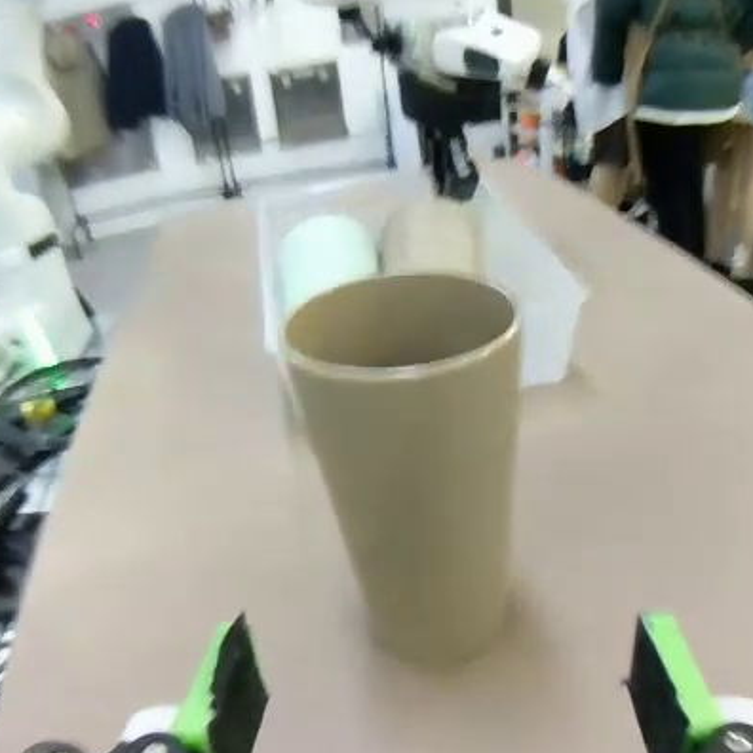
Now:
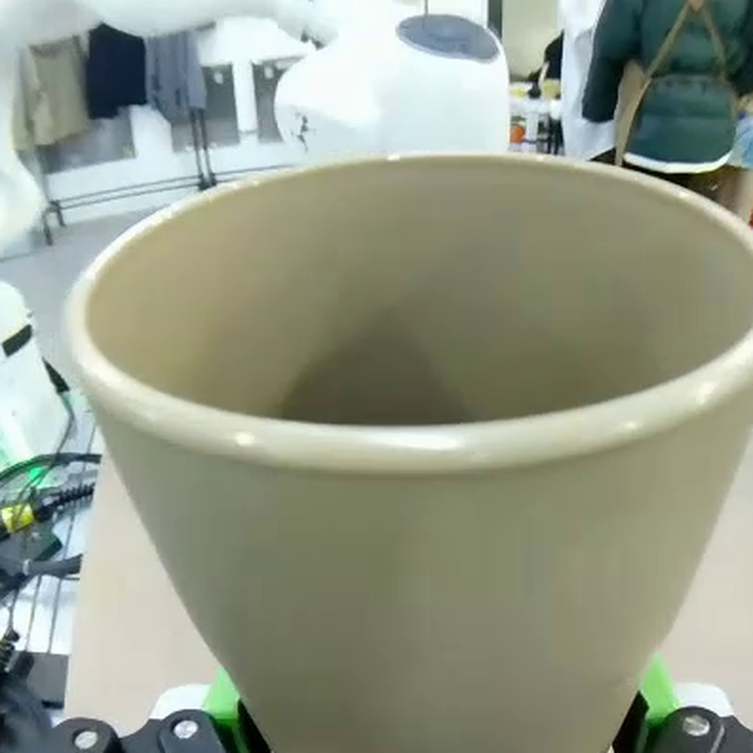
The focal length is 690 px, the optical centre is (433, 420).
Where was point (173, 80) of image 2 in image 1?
[193, 90]
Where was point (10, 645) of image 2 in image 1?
[17, 500]
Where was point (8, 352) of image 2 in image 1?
[33, 255]
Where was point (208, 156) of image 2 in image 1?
[231, 166]
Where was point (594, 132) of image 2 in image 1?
[605, 100]
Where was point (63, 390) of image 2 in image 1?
[90, 314]
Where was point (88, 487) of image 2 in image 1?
hidden
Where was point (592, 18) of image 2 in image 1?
out of view
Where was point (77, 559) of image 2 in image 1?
hidden
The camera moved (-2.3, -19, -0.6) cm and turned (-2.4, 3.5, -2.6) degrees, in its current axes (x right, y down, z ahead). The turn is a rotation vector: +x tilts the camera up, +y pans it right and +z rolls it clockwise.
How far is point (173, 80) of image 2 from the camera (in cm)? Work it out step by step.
Same point in image 1: (193, 90)
Lens distortion: too large to triangulate
Depth by eye ≈ 318.9 cm
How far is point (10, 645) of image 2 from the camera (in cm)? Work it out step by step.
Same point in image 1: (17, 500)
Lens distortion: too large to triangulate
Depth by eye ≈ 57.7 cm
